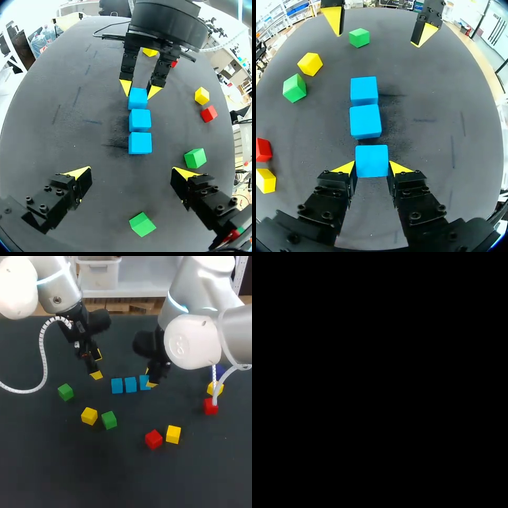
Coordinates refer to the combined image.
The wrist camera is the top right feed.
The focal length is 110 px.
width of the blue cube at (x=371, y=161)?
3.0 cm
